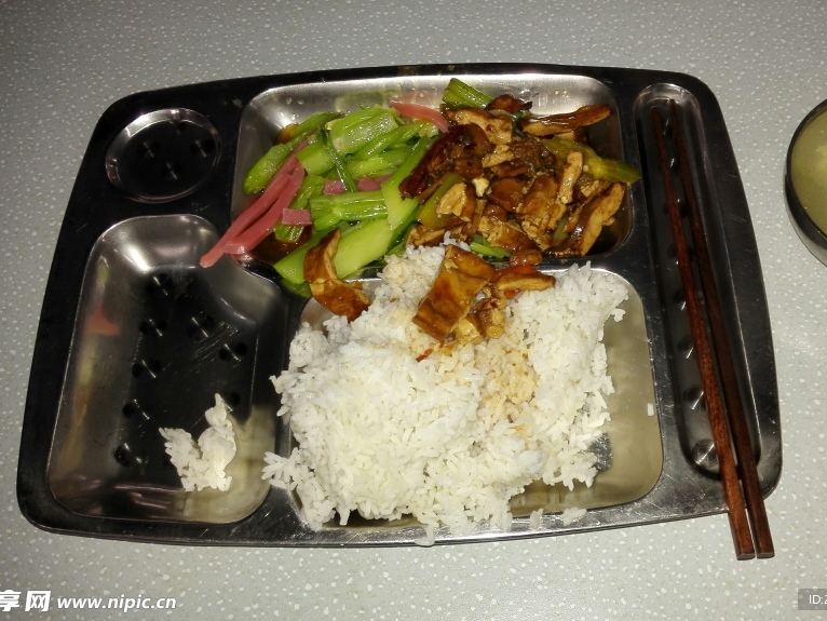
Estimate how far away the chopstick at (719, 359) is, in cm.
41.0
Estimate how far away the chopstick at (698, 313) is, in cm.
40.9
